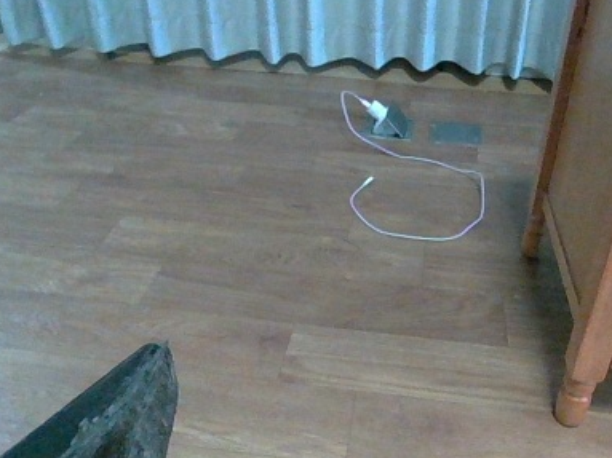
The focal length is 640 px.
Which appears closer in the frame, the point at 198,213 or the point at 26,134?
the point at 198,213

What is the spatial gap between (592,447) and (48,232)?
90.8cm

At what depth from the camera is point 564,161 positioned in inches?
33.40

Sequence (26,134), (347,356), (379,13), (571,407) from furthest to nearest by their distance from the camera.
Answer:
(379,13) > (26,134) > (347,356) > (571,407)

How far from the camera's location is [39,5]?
1797 millimetres

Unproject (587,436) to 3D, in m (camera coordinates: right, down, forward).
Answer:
(0.335, 0.248, 0.725)

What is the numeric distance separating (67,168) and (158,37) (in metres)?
0.623

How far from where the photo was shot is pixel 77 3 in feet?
5.954

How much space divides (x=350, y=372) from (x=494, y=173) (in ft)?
2.110

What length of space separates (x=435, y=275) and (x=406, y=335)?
0.505ft

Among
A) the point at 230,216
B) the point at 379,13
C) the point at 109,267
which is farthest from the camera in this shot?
the point at 379,13

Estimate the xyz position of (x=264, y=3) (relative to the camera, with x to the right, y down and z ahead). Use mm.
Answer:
(-106, -591, 1699)

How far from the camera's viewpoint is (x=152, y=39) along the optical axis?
1.784 metres

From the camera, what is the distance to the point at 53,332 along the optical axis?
0.917 meters

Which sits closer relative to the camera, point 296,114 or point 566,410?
point 566,410

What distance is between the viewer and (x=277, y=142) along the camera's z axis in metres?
1.409

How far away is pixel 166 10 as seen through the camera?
176.9 centimetres

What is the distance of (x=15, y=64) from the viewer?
5.976ft

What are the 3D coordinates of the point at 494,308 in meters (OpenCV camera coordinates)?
(0.283, 0.120, 0.933)

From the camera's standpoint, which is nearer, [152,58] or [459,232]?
[459,232]

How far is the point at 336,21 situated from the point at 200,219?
827 mm

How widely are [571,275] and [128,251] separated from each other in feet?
2.262

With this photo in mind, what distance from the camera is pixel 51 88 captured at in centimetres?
166.9
